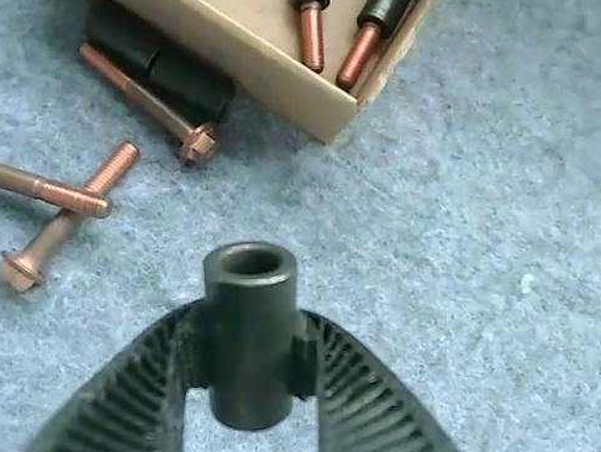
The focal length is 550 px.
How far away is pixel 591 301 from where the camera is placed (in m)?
0.259

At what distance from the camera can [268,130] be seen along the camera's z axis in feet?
0.824

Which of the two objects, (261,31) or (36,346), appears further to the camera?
(261,31)

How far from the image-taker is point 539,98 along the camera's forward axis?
271 mm

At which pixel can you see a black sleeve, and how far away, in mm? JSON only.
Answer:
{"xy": [248, 288], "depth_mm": 103}

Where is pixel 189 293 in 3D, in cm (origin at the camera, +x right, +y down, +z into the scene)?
(-4.7, 2.9, 23.5)

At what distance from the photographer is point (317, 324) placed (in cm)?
12.0

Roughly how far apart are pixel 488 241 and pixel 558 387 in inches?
2.75

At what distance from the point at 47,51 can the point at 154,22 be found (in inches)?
2.04

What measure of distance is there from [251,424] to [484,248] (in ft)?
0.562

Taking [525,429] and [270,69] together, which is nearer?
[270,69]

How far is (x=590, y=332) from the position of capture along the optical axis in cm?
25.7

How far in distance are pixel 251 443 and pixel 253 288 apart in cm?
14.8

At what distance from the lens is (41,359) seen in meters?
0.224

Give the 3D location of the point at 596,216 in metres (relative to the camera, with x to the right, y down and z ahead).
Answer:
(0.138, -0.004, 0.266)

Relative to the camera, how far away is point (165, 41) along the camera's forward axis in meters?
0.236

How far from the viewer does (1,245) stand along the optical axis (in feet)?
0.748

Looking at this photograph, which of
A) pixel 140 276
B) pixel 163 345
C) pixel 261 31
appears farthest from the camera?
pixel 261 31
